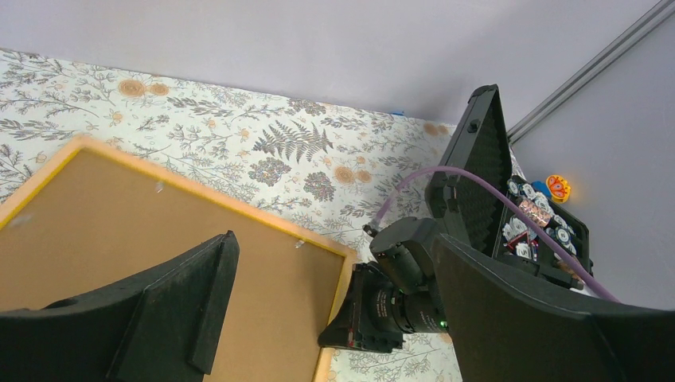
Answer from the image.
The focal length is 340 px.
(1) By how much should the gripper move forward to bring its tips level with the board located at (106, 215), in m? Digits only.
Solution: 0.185
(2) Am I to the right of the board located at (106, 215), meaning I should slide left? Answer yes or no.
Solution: Yes
